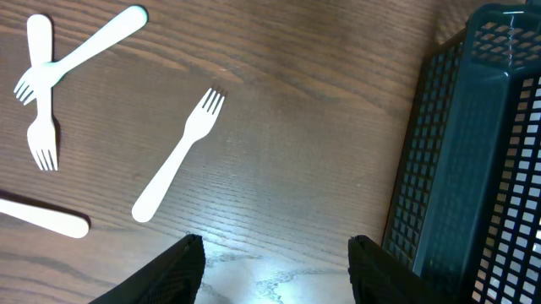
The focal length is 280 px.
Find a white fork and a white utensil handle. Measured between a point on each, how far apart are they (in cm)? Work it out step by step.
White fork: at (201, 119), depth ≈ 29.1 cm
White utensil handle: at (149, 201), depth ≈ 29.4 cm
Gap in the image plane ≈ 10.5 cm
Depth gap = 29.4 - 29.1 = 0.3 cm
Distance = √(gap in the image plane² + depth gap²) = √(10.5² + 0.3²) = 10.5 cm
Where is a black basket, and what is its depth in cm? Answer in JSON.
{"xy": [462, 236], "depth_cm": 30.8}
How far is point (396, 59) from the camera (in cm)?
30.1
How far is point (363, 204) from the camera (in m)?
0.308
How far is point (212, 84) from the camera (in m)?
0.293
